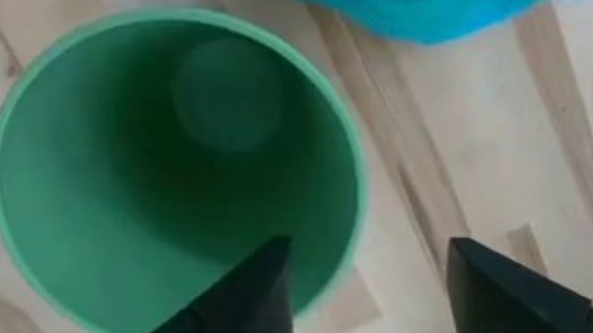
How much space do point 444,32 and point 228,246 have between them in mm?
120

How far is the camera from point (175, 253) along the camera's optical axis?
17.3cm

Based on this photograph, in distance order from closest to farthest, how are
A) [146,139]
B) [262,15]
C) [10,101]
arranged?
1. [10,101]
2. [146,139]
3. [262,15]

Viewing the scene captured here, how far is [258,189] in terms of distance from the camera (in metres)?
0.216

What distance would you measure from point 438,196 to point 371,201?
0.033 metres

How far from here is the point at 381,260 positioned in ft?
0.893

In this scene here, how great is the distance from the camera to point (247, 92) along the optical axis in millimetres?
239

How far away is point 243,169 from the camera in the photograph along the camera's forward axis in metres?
0.236

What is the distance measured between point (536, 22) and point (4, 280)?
27.7cm

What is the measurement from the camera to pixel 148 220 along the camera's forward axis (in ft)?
0.596

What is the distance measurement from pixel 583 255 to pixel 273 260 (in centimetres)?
24.1

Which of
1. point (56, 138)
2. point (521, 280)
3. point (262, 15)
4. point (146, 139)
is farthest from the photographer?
point (262, 15)

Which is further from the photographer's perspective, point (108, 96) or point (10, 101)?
point (108, 96)

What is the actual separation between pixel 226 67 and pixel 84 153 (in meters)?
0.087

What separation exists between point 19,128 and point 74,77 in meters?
0.020

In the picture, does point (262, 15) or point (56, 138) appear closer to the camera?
point (56, 138)

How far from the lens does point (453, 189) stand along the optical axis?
0.261m

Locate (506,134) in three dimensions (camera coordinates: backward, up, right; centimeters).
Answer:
(-25.3, 1.5, 10.0)

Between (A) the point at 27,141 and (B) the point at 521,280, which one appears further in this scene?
(A) the point at 27,141

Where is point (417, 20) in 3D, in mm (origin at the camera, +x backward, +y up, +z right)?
(-205, 55, 46)

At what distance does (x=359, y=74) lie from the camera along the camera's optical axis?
0.243m

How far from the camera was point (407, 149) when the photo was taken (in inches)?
10.01

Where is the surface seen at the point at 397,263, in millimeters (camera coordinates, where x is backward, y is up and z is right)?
(-273, -49, 51)
